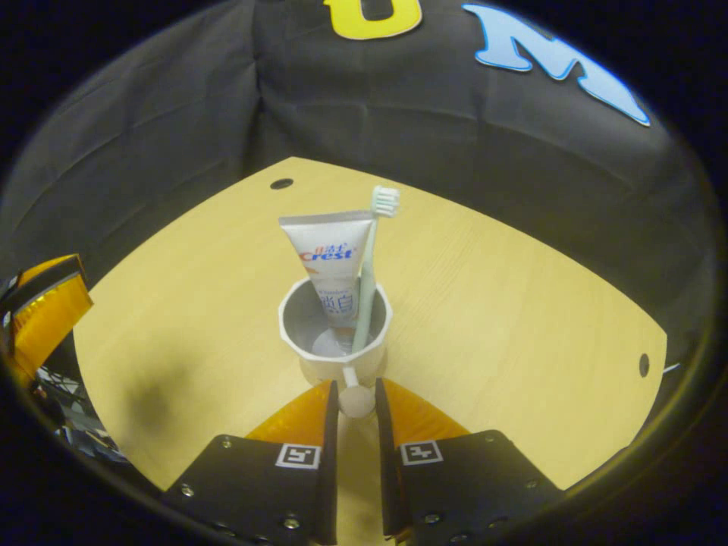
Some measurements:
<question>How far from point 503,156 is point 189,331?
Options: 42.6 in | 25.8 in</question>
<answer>25.8 in</answer>
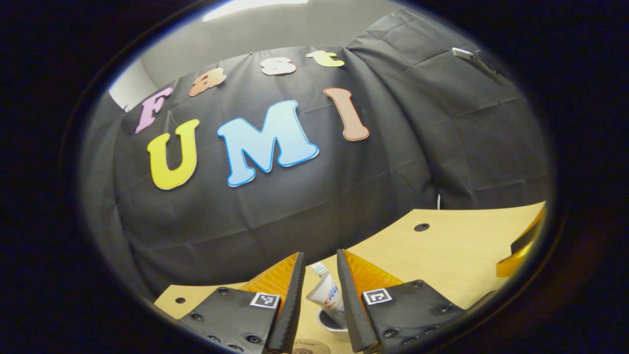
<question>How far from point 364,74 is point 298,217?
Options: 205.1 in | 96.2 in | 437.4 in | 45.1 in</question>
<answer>45.1 in</answer>
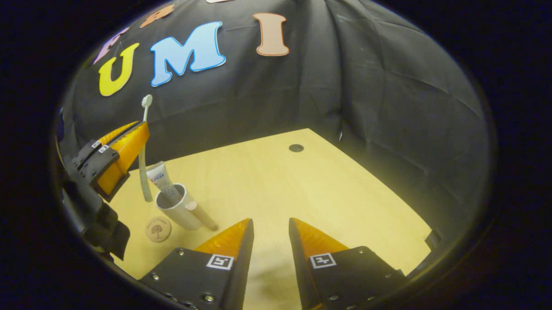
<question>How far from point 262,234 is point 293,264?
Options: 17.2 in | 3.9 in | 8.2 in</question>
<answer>3.9 in</answer>
